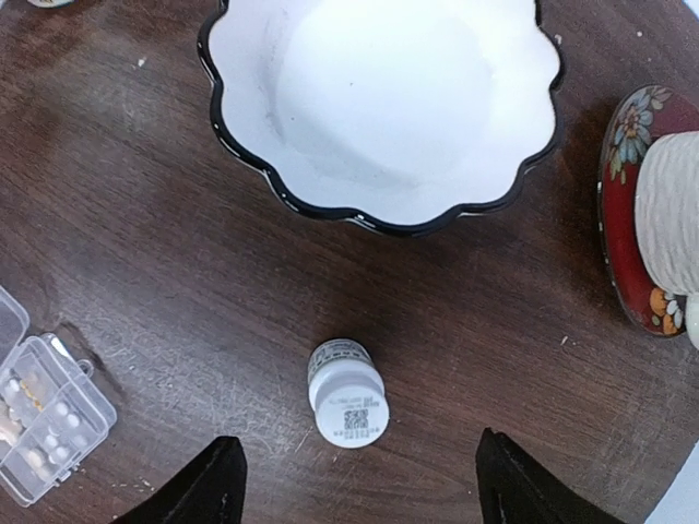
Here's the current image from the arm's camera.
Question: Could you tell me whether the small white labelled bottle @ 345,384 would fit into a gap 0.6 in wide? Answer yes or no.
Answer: no

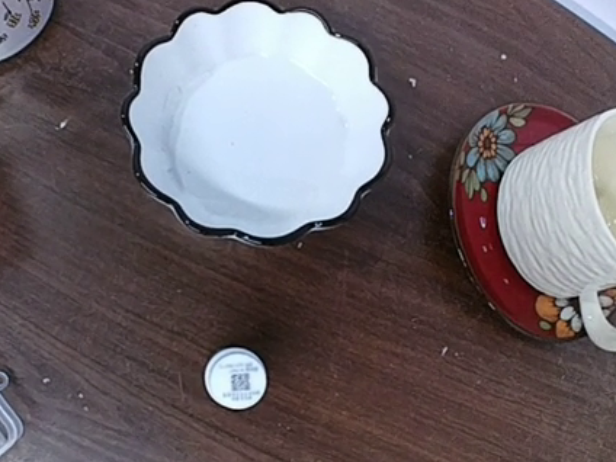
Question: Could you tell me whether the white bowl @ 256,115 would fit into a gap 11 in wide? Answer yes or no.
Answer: yes

